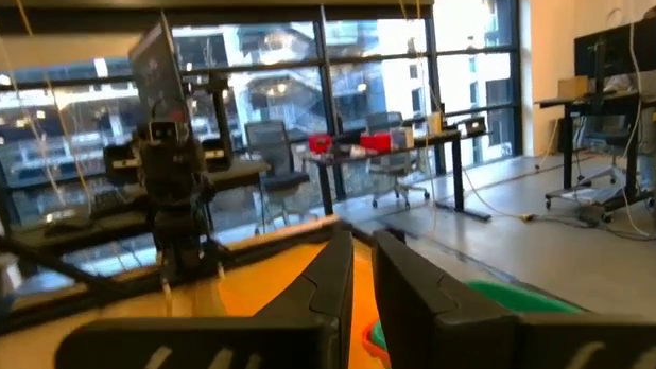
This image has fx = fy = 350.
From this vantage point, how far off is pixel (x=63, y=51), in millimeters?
The depth is 2899 millimeters.
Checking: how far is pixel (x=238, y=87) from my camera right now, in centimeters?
354.9 centimeters.
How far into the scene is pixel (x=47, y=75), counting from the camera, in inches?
Maybe 111.9 inches.
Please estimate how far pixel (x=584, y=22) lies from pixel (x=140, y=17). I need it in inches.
Approximately 198.7 inches.
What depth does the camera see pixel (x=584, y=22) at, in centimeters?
Depth: 421.2 centimeters.
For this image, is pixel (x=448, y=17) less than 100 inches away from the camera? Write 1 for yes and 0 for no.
0
